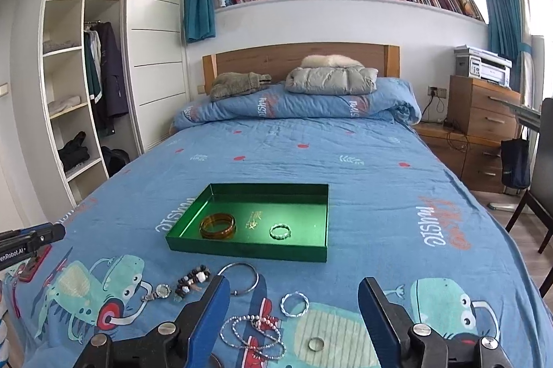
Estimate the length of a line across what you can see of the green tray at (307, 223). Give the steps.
Real size ≈ 30.6 cm
Edges: (178, 219), (327, 223)
Apparent size = √((327 − 178)² + (223 − 219)²) = 149 px
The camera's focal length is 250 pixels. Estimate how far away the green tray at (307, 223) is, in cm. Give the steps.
Depth = focal length × real size ÷ apparent size = 250 × 30.6 ÷ 149 = 51.3 cm
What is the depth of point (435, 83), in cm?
152.8
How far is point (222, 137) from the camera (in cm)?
112.3
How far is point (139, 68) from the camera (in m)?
1.250
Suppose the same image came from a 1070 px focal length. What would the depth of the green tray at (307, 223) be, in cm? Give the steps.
Depth = focal length × real size ÷ apparent size = 1070 × 30.6 ÷ 149 = 219.7 cm
